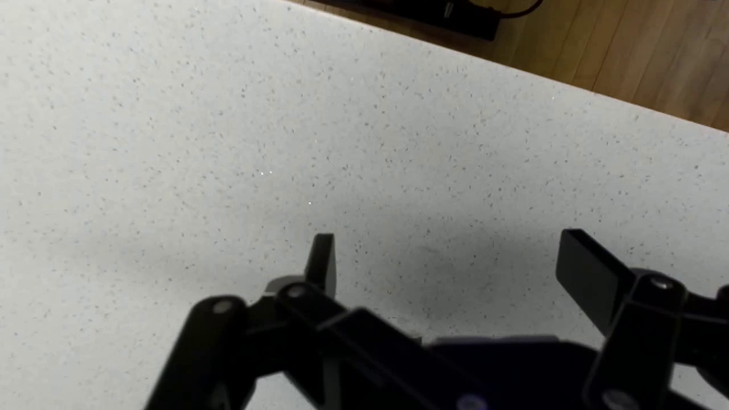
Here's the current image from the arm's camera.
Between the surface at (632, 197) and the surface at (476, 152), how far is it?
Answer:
About 13.4 centimeters.
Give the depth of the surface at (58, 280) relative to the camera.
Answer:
About 37.7 centimeters.
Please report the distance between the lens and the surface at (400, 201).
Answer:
About 34.8 centimeters.
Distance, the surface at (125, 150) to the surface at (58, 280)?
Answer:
About 14.1 centimeters.
